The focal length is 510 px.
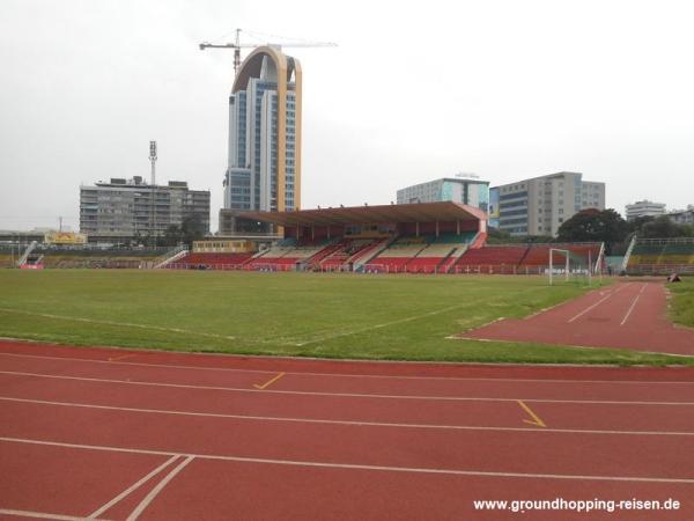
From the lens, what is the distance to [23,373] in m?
9.80

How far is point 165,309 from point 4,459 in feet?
53.8

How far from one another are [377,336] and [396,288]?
21124mm

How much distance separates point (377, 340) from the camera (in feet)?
43.9

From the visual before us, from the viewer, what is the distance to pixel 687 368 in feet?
33.4

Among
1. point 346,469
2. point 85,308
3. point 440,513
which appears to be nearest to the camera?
point 440,513

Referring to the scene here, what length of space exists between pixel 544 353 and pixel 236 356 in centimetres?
701

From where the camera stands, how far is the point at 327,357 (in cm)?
1135

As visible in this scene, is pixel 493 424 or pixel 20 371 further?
pixel 20 371

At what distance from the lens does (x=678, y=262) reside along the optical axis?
60219 mm

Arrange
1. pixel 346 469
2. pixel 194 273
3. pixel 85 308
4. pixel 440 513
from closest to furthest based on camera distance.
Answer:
pixel 440 513 → pixel 346 469 → pixel 85 308 → pixel 194 273

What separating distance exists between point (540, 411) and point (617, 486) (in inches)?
97.2

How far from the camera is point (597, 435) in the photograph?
630cm

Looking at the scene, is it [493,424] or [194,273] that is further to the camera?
[194,273]

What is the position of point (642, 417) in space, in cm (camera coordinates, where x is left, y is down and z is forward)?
(-411, 218, 705)

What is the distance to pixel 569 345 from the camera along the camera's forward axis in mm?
12969

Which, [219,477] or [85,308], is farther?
[85,308]

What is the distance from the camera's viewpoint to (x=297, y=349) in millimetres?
12250

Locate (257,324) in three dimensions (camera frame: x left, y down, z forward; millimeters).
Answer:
(2964, 2123, 16766)

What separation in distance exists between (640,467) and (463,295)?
23.4 metres

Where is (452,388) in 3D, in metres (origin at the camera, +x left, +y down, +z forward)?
(-1.82, 2.19, 8.70)

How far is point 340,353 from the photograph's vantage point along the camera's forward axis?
38.0 feet

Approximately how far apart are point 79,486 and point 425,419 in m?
4.20
